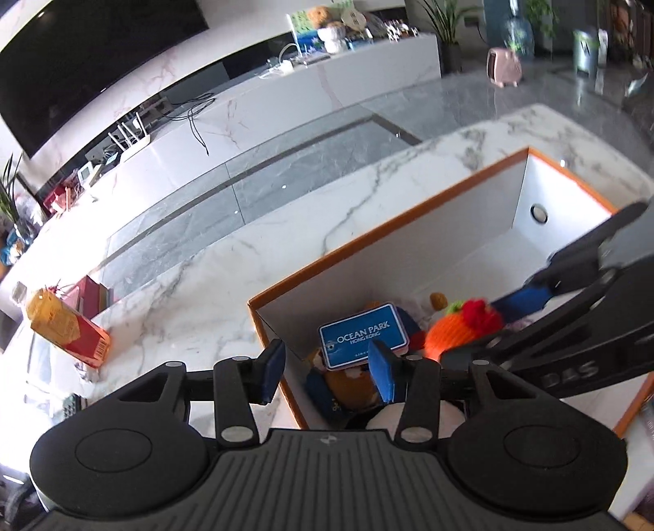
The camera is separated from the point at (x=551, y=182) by 8.9 inches.
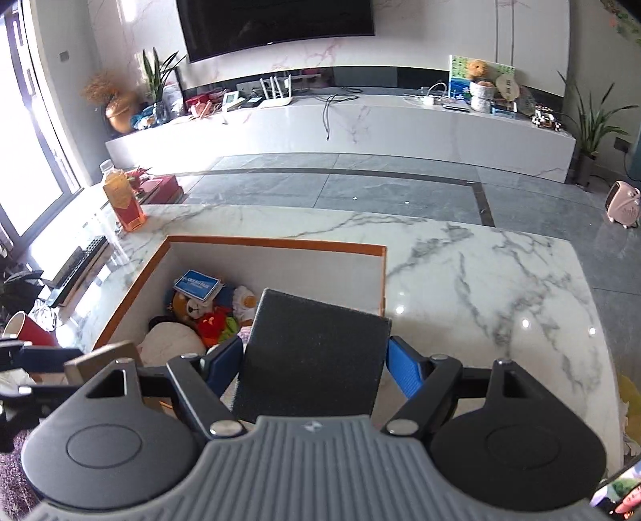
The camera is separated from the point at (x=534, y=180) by 52.2 inches.
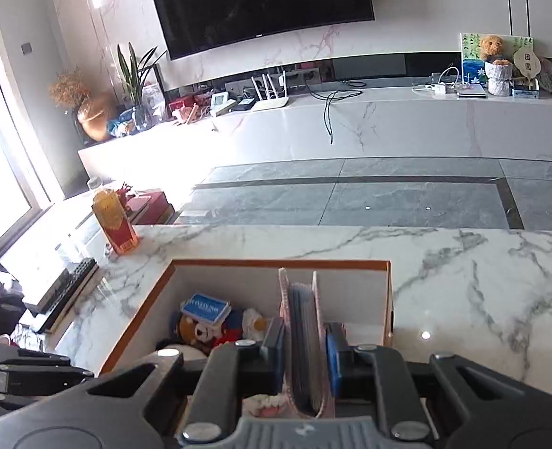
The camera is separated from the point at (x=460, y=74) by 61.2 inches.
